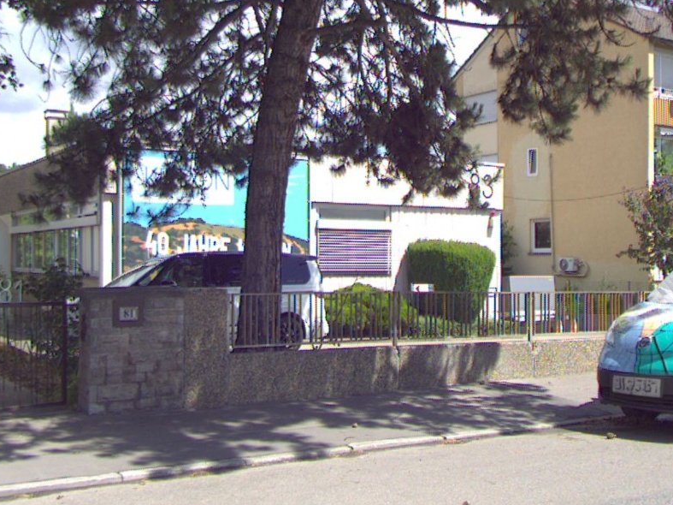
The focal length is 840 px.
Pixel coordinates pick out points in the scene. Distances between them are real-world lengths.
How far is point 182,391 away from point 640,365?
173 inches

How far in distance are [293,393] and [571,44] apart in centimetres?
490

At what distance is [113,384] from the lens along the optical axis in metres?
8.06

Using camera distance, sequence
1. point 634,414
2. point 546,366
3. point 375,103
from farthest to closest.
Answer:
point 375,103 → point 546,366 → point 634,414

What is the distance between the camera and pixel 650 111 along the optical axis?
3036 cm

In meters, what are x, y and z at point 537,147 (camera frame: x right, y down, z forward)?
(7.96, -4.02, 33.99)

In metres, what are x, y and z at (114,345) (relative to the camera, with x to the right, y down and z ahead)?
(-2.14, 0.86, 8.01)

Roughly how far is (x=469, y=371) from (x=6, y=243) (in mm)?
20632

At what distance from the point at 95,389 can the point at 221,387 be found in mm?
1316

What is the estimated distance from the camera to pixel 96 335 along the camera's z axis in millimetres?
7914

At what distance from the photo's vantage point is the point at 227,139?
12.5m

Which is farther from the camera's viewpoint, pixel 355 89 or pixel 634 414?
pixel 355 89

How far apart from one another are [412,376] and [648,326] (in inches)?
120

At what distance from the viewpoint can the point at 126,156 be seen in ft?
38.6

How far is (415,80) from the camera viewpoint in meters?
13.9

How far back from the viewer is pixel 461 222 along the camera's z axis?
25300 millimetres

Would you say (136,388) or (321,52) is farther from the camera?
(321,52)

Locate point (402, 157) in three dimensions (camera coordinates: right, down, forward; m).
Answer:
(1.04, -1.48, 13.65)

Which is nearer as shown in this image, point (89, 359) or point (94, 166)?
point (89, 359)

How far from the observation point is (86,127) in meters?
11.2

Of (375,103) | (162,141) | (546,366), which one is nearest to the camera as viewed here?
(546,366)

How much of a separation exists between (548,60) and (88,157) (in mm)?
6431

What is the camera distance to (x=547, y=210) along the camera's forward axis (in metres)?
33.5
